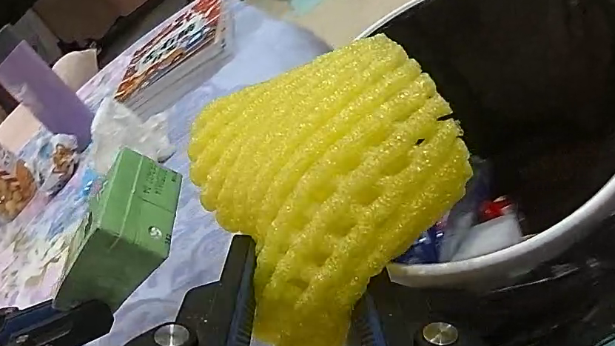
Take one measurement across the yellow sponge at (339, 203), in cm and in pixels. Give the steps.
Physical size ≈ 5.7 cm
Opposite edges: (255, 239), (466, 149)
Apparent size = √((466 - 255)² + (239 - 149)²) = 229 px
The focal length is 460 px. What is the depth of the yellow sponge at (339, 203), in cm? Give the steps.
Distance = focal length × physical size / apparent size = 460 × 5.7 / 229 = 11.4 cm
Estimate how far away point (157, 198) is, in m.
0.181
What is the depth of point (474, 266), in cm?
13.4
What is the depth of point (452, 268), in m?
0.138
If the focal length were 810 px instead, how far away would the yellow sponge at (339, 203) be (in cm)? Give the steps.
Distance = focal length × physical size / apparent size = 810 × 5.7 / 229 = 20.2 cm
